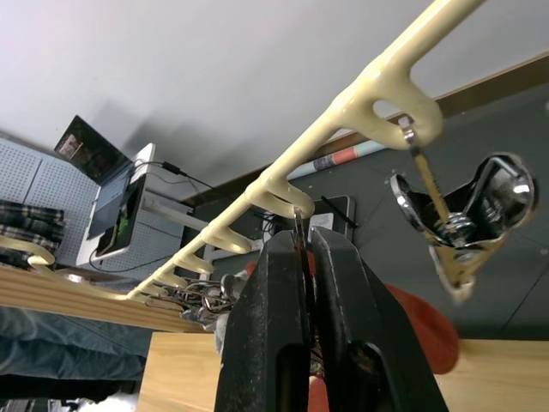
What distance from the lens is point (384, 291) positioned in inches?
2.73

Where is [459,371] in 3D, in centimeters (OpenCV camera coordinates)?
(14.7, 13.4, 26.3)

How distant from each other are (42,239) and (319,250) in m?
1.643

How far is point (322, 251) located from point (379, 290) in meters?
0.018

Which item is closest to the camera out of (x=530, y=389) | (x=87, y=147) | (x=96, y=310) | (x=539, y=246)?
(x=530, y=389)

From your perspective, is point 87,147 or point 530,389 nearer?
point 530,389

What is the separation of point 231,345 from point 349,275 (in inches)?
1.11

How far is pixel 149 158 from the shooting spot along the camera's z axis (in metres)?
1.097

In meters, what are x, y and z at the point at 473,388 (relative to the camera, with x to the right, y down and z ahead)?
(0.153, 0.142, 0.253)

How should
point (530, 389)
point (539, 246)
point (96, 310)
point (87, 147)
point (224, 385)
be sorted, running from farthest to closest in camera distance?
point (87, 147) → point (539, 246) → point (96, 310) → point (530, 389) → point (224, 385)

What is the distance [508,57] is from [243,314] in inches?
43.97

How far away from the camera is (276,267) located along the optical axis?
0.073m

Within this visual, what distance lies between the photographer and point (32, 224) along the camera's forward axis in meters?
1.390

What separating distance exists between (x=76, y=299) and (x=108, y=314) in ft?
0.160

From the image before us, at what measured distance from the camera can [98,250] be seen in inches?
46.52

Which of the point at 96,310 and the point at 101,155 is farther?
the point at 101,155

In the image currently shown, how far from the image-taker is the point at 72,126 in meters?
1.127

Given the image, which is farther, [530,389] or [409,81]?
[530,389]

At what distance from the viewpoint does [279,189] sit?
0.317 ft

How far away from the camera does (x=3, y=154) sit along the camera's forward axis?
4.614ft

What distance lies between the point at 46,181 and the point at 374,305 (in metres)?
1.780

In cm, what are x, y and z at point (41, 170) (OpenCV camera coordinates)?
(-105.7, -15.2, 148.6)

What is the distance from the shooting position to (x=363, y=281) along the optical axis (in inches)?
2.75
